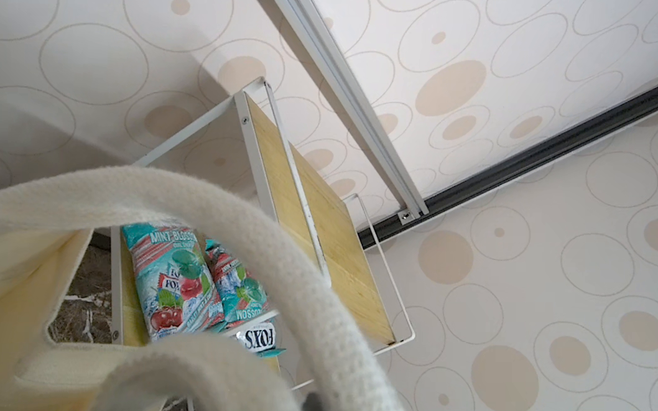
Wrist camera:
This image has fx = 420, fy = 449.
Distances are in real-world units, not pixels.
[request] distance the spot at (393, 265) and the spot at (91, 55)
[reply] Around 69.9 centimeters.
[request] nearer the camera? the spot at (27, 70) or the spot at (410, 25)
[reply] Looks like the spot at (27, 70).
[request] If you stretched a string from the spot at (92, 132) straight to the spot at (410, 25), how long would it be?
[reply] 40.2 centimeters or so.
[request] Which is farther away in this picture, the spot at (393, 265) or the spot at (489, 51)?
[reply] My answer is the spot at (393, 265).
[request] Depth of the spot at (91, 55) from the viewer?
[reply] 39.3 centimeters.
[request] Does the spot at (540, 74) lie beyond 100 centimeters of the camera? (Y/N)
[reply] N.
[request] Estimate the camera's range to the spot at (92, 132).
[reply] 47.5 centimeters, roughly.
